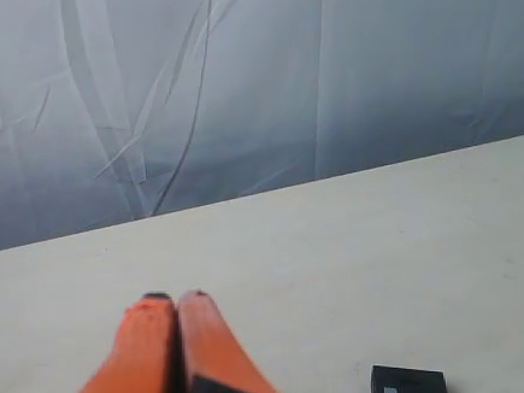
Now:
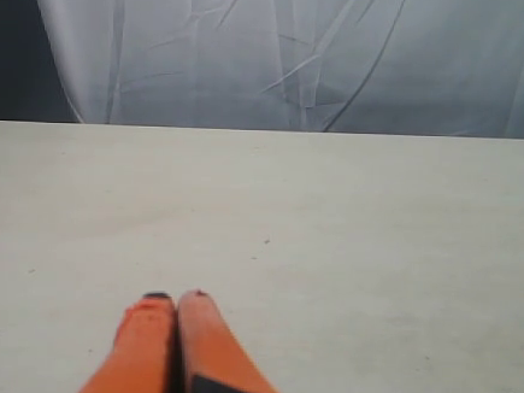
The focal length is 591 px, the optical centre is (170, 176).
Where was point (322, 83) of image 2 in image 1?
[148, 159]
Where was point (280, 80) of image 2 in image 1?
[107, 165]
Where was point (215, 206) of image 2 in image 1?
[66, 351]
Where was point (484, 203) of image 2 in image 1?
[305, 271]
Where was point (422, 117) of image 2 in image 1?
[244, 167]
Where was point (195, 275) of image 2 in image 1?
out of view
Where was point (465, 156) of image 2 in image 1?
[284, 214]
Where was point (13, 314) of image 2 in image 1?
out of view
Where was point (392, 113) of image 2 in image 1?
[217, 170]
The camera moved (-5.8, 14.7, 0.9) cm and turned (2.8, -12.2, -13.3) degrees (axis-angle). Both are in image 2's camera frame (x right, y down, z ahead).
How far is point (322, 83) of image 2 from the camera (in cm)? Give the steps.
Match in image 1: (148, 159)
Lens distortion: small
With the camera's turn undone = (148, 159) rotated by (-2.8, 12.2, 13.3) degrees = (275, 198)
Shift in y = 198 - 83 = 115 px
Pixels from centre = 198 - 176 = 22 px
Depth = (focal length * move down - pixels from centre * move ahead) / shift = (591 * 14.7 - 22 * 0.9) / 115 = (8687.7 - 19.8) / 115 = 8667.9 / 115 = 75.4 cm
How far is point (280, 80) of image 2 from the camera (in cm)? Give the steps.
Match in image 1: (107, 165)
Lens distortion: small
With the camera's turn undone = (107, 165) rotated by (-2.8, 12.2, 13.3) degrees = (233, 194)
Shift in y = 194 - 80 = 114 px
Pixels from centre = 194 - 176 = 18 px
Depth = (focal length * move down - pixels from centre * move ahead) / shift = (591 * 14.7 - 18 * 0.9) / 114 = (8687.7 - 16.2) / 114 = 8671.5 / 114 = 76.1 cm
